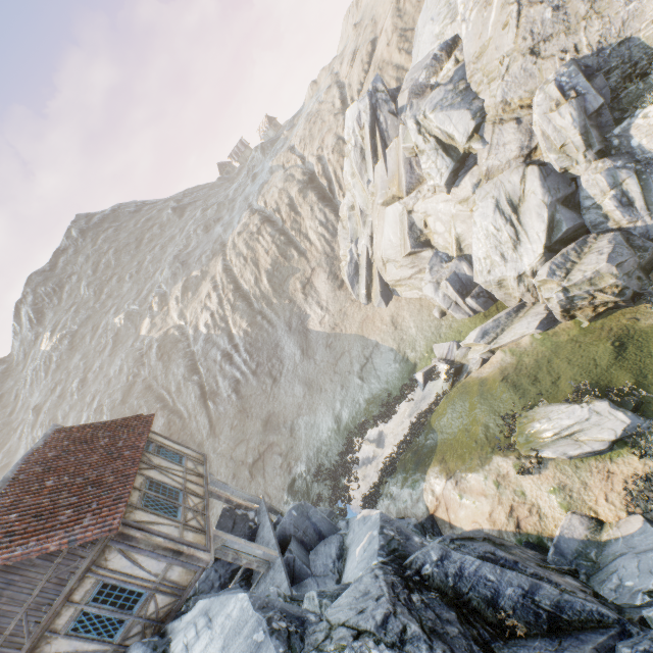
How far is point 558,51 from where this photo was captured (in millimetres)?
14422

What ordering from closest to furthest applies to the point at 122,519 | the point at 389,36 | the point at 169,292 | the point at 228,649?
the point at 228,649 < the point at 122,519 < the point at 389,36 < the point at 169,292

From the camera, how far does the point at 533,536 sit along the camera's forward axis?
34.2 feet

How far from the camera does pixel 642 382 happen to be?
10969 millimetres

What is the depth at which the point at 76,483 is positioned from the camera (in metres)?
10.3

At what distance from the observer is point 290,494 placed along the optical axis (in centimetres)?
2456

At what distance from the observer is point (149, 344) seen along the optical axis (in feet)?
166

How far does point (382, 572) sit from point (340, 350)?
21.9 m

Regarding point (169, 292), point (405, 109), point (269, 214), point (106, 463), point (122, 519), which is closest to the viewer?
point (122, 519)

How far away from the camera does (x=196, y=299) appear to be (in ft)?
165

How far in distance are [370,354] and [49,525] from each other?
20.9 metres

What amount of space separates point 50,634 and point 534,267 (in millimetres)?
21582

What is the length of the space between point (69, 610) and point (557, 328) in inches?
791

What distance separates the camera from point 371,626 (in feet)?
19.0

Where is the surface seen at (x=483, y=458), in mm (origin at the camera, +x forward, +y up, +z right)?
(13914, -5631, 6674)

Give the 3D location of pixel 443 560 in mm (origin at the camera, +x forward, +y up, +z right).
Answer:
(7855, -5634, 2811)

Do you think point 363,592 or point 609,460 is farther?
point 609,460

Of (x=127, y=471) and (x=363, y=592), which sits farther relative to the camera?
(x=127, y=471)

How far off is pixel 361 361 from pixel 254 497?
1400 centimetres

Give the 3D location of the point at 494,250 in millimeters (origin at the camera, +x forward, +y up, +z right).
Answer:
(17438, 4060, 8964)

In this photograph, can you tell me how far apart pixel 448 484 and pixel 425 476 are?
6.25 ft

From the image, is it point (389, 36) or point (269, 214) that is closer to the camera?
point (389, 36)

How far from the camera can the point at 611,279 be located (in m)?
12.7
